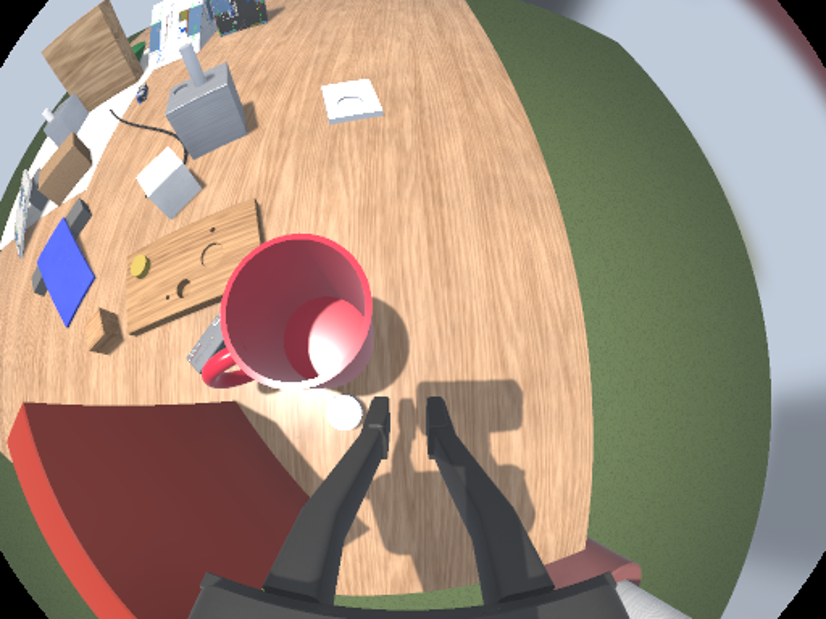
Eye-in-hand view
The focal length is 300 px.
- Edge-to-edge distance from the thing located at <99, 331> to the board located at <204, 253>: 2 centimeters
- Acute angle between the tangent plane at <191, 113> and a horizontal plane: 89 deg
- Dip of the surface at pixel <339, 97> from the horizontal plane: 7 deg
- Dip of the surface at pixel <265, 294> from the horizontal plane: 90 deg
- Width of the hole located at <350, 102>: 3 centimeters
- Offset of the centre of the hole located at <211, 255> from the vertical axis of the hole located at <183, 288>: 4 centimeters
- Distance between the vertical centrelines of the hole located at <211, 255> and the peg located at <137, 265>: 8 centimeters
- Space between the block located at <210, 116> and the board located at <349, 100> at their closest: 9 centimeters
